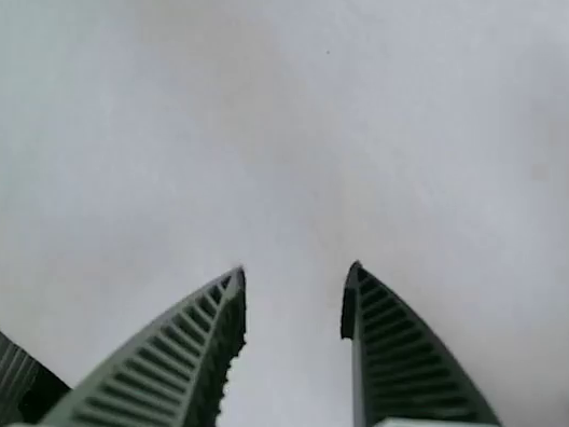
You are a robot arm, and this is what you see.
### What's the distance from my viewpoint to pixel x=281, y=313? (in centimeters) Answer in JSON.
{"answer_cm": 24.6}

### Identify the one closer to the camera: pixel x=516, y=214 or pixel x=45, y=180. Answer in JSON.
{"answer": "pixel x=516, y=214"}

### Find the depth of pixel x=216, y=225. (in centimeters) Answer in JSON.
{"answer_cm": 24.3}

### At what distance from the camera does pixel x=100, y=373 appear? (in centimeters) Answer in JSON.
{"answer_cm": 8.8}

### Judge whether pixel x=301, y=348 lies more than 55 centimeters away from the camera. Answer in JSON.
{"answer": false}

### Give the depth of pixel x=121, y=26 relative to the camera. (in centimeters) Answer in JSON.
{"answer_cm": 23.2}

### How far is pixel x=216, y=225 away from pixel x=45, y=180? (in centimeters) Answer in JSON.
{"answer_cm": 9.5}

